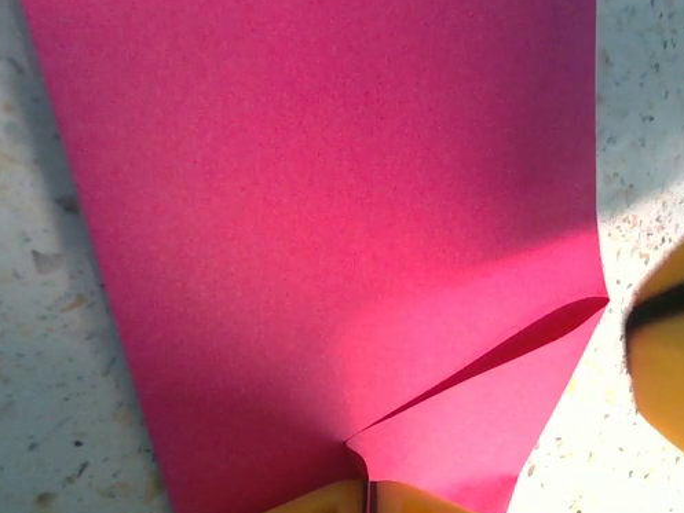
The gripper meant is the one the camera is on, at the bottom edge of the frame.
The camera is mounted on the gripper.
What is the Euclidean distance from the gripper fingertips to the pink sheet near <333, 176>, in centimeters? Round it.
6 cm.

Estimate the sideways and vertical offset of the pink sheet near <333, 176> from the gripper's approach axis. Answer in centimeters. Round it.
1 cm to the left / 5 cm up.

